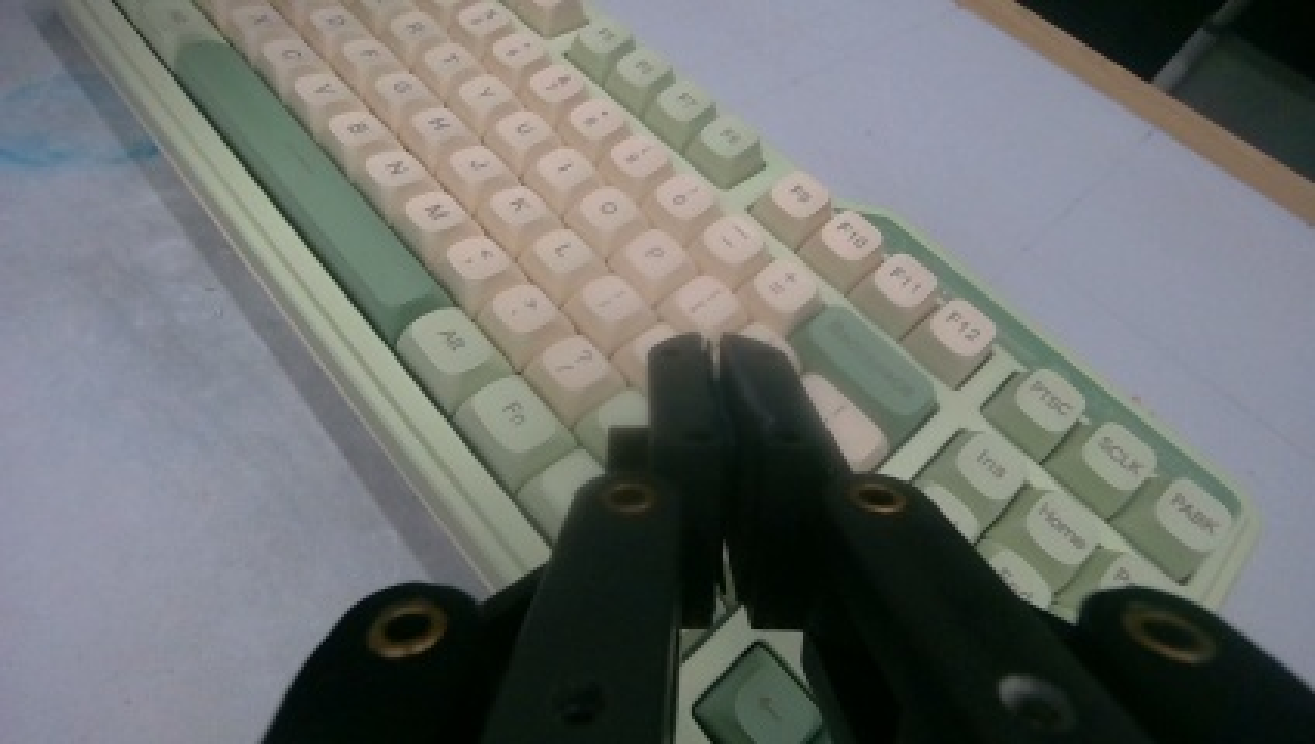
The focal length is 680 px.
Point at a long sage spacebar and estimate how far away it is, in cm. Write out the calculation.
Location: (367, 258)
Opposite edges: (280, 205), (331, 164)
Size in pixels = sqrt((331 - 280)**2 + (205 - 164)**2) = 65 px
Physical size ~ 1.6 cm
Distance from the camera = focal length * physical size / size in pixels = 680 * 1.6 / 65 = 16.7 cm
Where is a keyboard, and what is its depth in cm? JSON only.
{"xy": [500, 206], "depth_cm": 17.5}
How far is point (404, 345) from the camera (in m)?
0.153
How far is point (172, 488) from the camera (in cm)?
14.9
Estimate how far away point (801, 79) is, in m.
0.296
